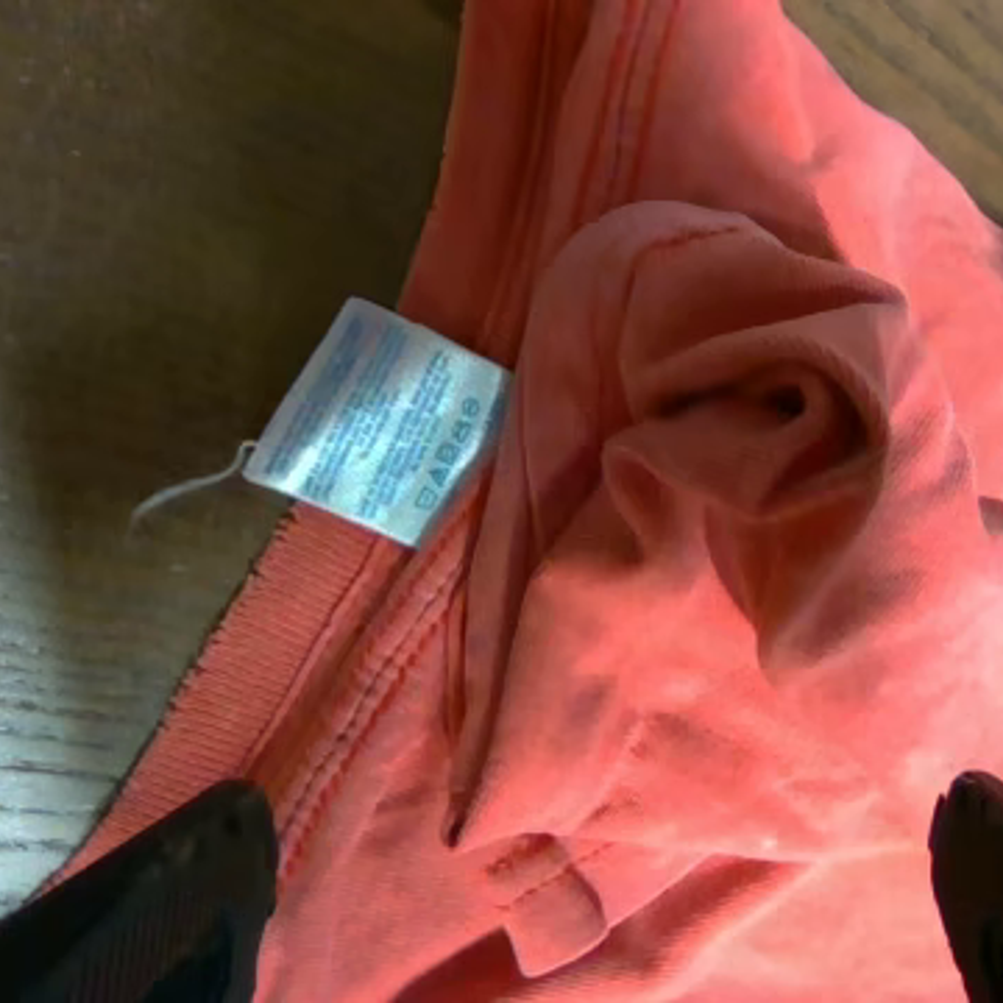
Give me the range from the camera to the fabric.
a: 7 cm
b: 14 cm

b

Edge to edge, how wide is the white label? A rough figure will do.

3 cm

